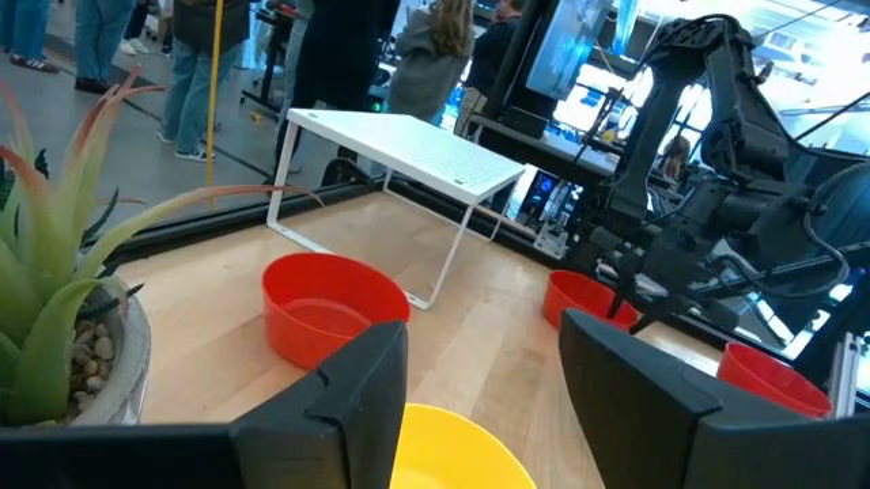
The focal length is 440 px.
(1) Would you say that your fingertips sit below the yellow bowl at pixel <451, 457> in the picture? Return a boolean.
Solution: False.
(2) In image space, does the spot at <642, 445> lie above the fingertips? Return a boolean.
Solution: False.
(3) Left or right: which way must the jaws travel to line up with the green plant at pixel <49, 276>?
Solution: Left, I think.
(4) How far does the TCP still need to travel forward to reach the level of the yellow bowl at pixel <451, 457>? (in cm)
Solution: Estimated 11.0 centimetres.
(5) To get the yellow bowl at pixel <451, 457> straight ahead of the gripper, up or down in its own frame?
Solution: It's down in the gripper's frame.
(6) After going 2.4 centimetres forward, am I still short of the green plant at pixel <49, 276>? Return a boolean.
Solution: true
